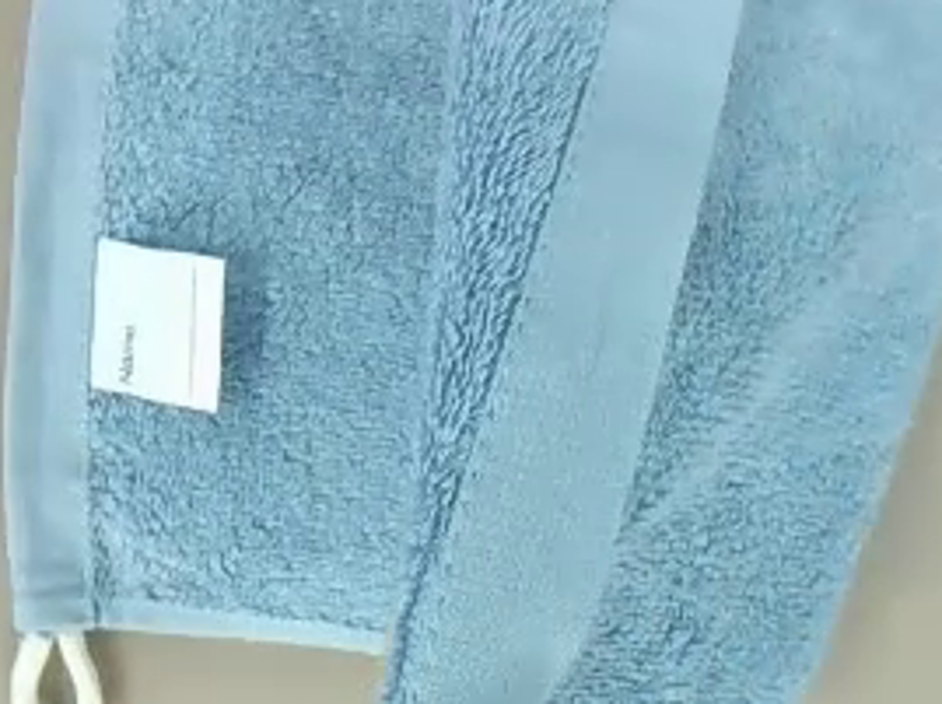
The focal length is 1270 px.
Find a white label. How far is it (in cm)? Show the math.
Position in the image: (155, 323)
Edges: (154, 403), (160, 249)
Apparent size = sqrt((160 - 154)^2 + (403 - 249)^2) = 154 px
Real size: about 3.2 cm
Depth = focal length * real size / apparent size = 1270 * 3.2 / 154 = 26.4 cm
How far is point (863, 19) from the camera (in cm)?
22.7
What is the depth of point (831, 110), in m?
0.233
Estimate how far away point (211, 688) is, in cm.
28.7
